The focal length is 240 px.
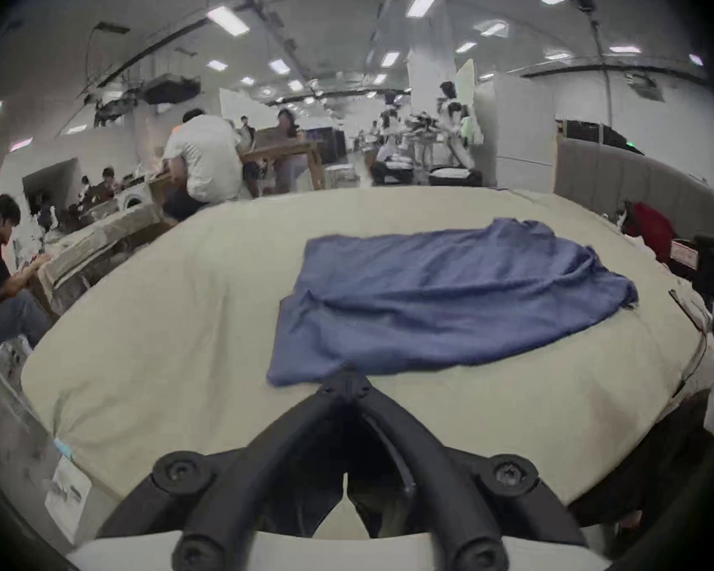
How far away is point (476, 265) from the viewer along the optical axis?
0.38 m

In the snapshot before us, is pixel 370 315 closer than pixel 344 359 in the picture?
No

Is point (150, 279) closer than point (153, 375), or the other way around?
point (153, 375)

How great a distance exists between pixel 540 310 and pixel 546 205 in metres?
0.84

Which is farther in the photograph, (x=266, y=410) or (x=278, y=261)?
(x=278, y=261)

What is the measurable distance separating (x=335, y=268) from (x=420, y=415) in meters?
0.27

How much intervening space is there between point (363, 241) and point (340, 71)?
8130 millimetres

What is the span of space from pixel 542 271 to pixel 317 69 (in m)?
8.52

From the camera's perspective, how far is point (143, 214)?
123.5cm

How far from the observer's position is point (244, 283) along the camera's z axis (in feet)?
1.25

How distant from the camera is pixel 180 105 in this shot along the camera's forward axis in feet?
13.80

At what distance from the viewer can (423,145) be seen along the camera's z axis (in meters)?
3.30

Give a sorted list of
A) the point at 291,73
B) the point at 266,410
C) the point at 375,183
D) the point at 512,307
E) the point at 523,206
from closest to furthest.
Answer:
the point at 266,410 → the point at 512,307 → the point at 523,206 → the point at 375,183 → the point at 291,73

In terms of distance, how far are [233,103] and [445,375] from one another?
8.00 metres

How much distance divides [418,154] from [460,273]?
12.685ft

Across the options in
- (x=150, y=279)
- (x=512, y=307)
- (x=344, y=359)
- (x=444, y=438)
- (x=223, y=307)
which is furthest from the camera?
(x=150, y=279)

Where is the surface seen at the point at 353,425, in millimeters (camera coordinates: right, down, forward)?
(-1, 59, 89)

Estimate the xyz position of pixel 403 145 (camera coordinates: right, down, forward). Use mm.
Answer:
(792, -2283, 3411)

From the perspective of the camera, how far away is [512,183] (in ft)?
8.59

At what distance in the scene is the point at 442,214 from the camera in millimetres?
640

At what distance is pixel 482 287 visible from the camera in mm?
305

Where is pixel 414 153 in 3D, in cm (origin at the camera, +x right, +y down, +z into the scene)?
(98.5, -216.7, 347.3)

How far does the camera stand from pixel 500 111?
2.13 m
